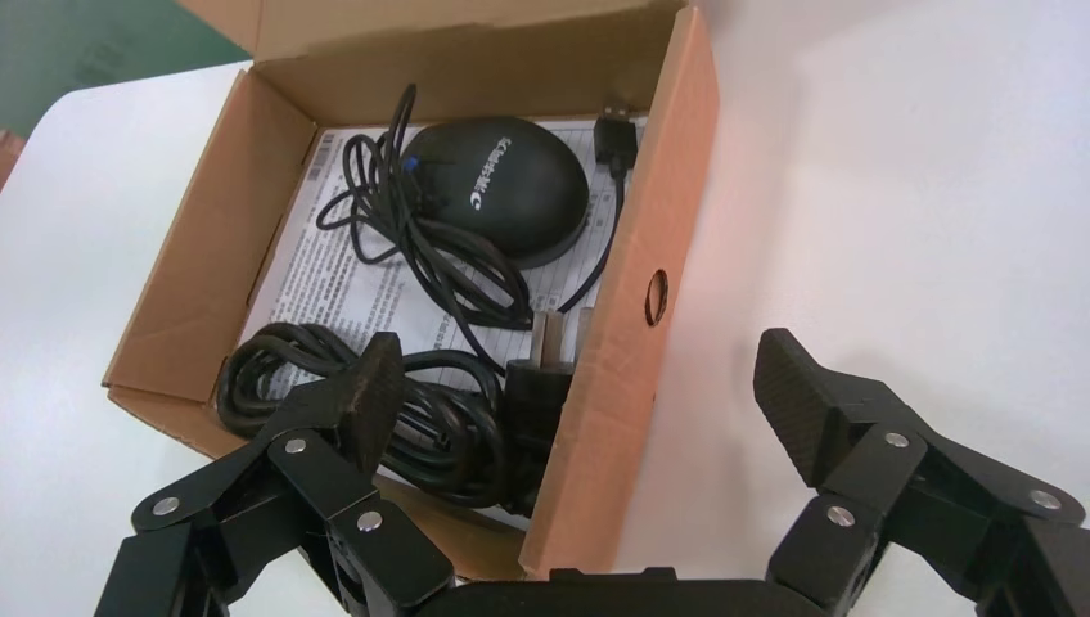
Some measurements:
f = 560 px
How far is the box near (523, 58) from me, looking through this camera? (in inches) 8.1 inches
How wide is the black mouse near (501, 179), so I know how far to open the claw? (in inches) 1.8 inches
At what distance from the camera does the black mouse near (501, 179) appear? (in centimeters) 19.5 centimeters
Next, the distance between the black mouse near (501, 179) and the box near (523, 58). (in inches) 2.0 inches
